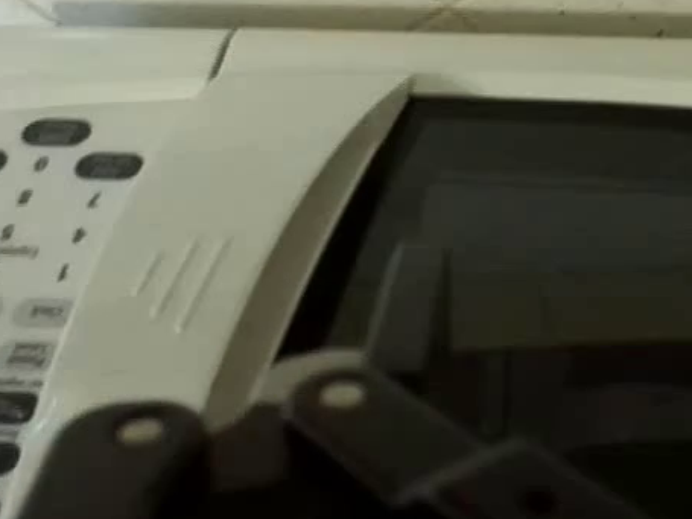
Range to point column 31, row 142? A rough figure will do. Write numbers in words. three hundred fifteen millimetres
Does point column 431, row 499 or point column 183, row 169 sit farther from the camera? point column 183, row 169
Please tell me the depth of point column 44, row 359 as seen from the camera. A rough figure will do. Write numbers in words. two hundred sixty-nine millimetres
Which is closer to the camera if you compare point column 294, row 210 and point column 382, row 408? point column 382, row 408
